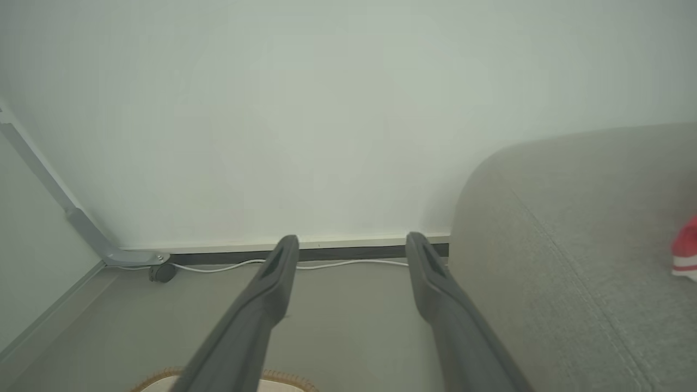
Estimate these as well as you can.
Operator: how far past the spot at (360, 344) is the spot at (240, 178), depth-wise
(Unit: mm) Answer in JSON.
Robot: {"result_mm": 96}
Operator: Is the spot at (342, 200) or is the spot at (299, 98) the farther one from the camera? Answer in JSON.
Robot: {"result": "spot at (342, 200)"}
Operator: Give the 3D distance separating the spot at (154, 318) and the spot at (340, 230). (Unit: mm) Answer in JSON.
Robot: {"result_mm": 495}
